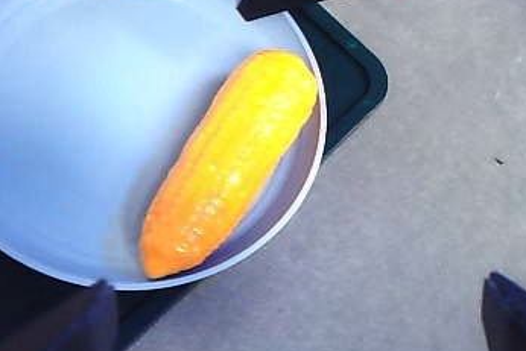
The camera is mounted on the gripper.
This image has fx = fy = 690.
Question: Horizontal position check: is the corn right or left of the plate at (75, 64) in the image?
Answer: right

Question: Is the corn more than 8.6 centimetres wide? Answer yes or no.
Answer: no

